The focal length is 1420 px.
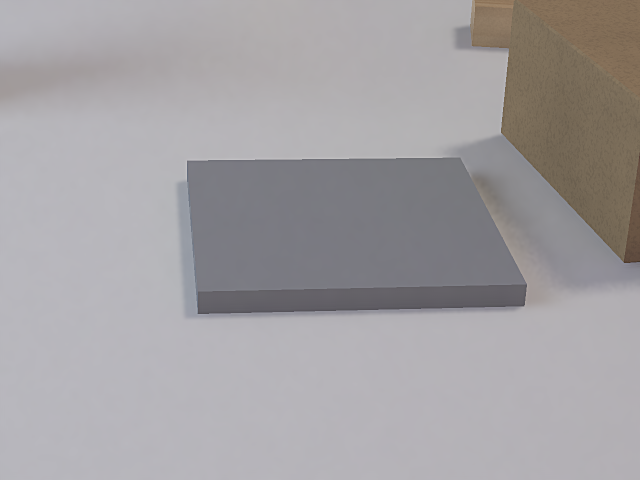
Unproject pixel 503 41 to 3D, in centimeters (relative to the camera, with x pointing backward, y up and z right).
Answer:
(-66.7, 9.3, 8.6)

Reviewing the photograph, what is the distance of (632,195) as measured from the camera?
0.456 meters

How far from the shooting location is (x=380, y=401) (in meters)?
0.386

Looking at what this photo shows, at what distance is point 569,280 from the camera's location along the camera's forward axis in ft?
1.492

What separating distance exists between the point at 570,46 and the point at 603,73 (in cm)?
2.8

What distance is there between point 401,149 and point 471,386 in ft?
0.567

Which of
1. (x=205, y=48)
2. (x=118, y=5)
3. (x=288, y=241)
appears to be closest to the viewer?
(x=288, y=241)

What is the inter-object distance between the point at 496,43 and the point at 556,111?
6.40 inches

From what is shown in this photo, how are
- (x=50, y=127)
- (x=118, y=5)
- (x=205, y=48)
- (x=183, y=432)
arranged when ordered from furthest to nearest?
(x=118, y=5) → (x=205, y=48) → (x=50, y=127) → (x=183, y=432)

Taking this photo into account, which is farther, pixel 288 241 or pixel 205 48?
pixel 205 48

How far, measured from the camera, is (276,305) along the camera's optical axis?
0.428 meters

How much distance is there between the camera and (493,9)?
660 mm

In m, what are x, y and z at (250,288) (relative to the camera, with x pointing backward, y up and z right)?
(-0.425, -0.015, -0.021)

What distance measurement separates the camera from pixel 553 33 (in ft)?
1.670

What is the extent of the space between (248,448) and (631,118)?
174 millimetres

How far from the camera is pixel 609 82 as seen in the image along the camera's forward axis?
0.467 metres

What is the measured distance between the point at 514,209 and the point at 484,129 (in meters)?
0.077

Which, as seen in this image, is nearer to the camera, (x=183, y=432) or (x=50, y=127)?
(x=183, y=432)

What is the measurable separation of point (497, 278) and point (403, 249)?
33 millimetres

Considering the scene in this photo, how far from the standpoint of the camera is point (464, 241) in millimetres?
460

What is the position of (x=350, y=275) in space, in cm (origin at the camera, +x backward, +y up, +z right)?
(-43.5, -1.1, 0.9)

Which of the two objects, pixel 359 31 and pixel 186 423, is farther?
pixel 359 31

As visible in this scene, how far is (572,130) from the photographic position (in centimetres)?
49.9
